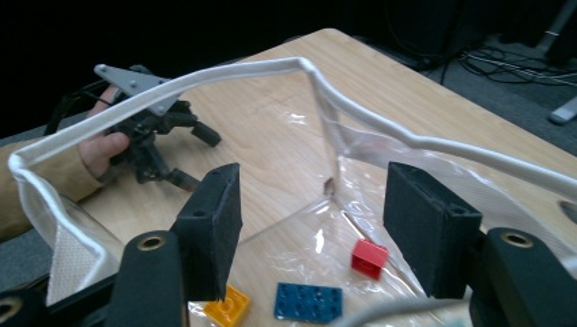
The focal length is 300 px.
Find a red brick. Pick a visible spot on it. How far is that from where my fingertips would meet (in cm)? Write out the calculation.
Where the fingertips would meet: pixel (311, 181), depth: about 11.2 cm
Red brick: pixel (369, 258), depth: about 28.0 cm
Ahead = object depth - fingertip depth = 28.0 - 11.2 = 16.8 cm
Right of the fingertips: about 6.8 cm
Down from the fingertips: about 8.3 cm
Total distance = sqrt(ahead^2 + right^2 + down^2) = sqrt(16.8^2 + 6.8^2 + 8.3^2) = 19.9 cm
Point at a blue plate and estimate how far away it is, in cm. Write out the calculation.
Location: (308, 301)
Edge pixels: (276, 300), (342, 307)
Size in the image = sqrt((342 - 276)^2 + (307 - 300)^2) = 66 px
Physical size: about 6.2 cm
Distance = focal length * physical size / size in the image = 300 * 6.2 / 66 = 28.2 cm
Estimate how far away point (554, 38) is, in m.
1.69
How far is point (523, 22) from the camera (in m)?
1.71
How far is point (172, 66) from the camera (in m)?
1.32
